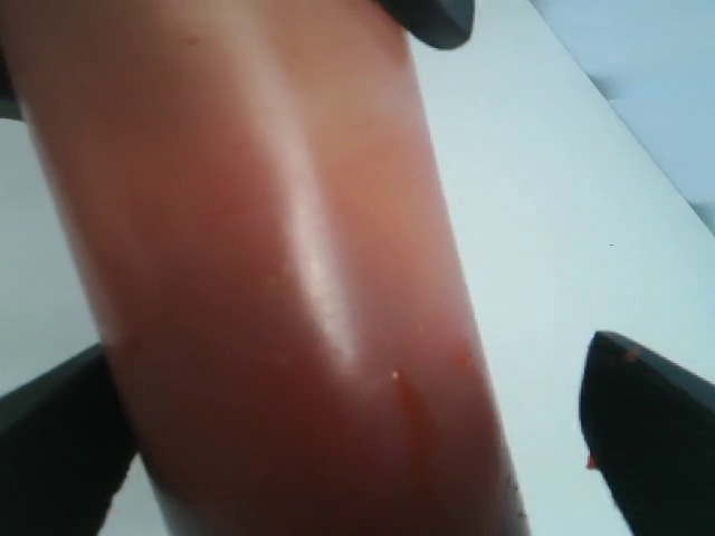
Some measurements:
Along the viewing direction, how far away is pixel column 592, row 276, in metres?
Roughly 0.413 metres
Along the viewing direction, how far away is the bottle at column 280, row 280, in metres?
Roughly 0.077 metres
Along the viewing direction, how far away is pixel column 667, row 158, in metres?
Roughly 0.552 metres
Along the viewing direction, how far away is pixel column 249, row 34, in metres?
Roughly 0.076 metres
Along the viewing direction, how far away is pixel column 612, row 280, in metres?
Roughly 0.418 metres
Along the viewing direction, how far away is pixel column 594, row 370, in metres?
Roughly 0.099 metres
